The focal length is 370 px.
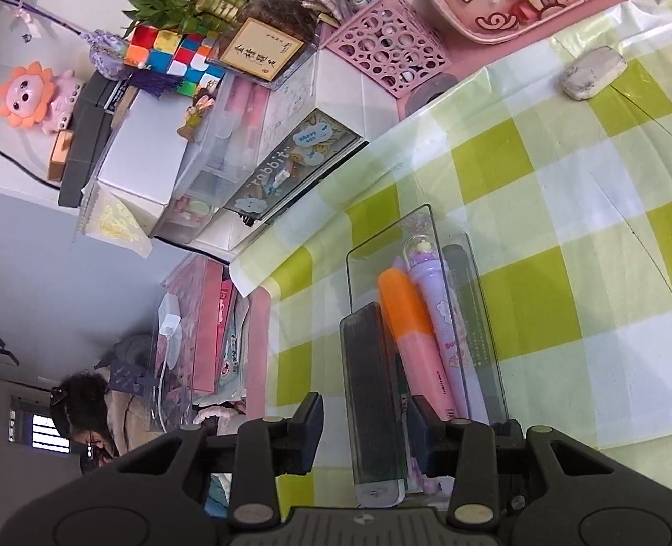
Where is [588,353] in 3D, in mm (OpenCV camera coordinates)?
(124, 37, 152)

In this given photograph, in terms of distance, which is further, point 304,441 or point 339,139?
point 339,139

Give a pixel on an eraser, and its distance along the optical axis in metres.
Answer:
(593,73), 0.173 metres

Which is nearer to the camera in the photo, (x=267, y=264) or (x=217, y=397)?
(x=267, y=264)

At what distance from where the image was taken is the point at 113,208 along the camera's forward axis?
276 mm

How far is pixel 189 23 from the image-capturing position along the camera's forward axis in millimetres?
234

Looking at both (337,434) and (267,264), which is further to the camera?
(267,264)

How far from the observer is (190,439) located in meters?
0.078

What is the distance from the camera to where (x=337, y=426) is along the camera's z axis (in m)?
0.272

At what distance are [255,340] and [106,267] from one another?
1.658ft

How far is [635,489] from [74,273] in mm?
936

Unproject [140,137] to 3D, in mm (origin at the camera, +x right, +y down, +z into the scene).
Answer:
(-174, -124, 285)

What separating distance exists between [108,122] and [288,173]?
0.631ft

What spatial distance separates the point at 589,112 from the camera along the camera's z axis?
0.182m

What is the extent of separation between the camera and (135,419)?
937mm

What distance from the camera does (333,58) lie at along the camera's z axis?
11.47 inches

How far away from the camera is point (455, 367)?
168 mm

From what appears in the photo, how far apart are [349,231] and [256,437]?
0.265 m
